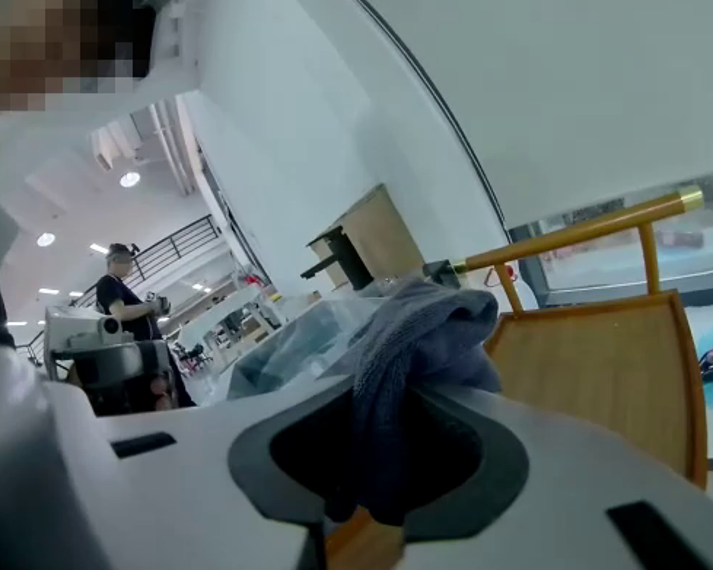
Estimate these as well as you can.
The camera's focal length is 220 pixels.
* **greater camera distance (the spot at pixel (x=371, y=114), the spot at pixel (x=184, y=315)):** The spot at pixel (x=184, y=315)
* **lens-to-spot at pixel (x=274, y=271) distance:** 203.5 cm
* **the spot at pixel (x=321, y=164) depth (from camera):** 61.1 cm
